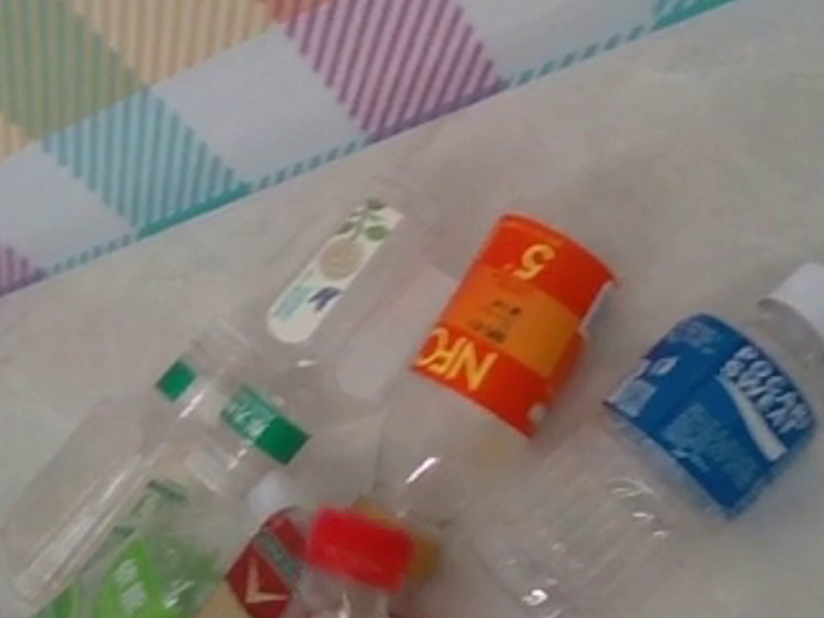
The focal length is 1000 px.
The bottle near column 713, row 413 would vanish from the frame earliest under a pan in which direction, left or right?
Left
If the bottle near column 713, row 413 were pushed to the left in the image, would it end up nearer the photo's centre?
Yes
If a lid made to fit the red cap near column 357, row 545 were put over the bottle near column 713, row 413, would it be too small?
Yes
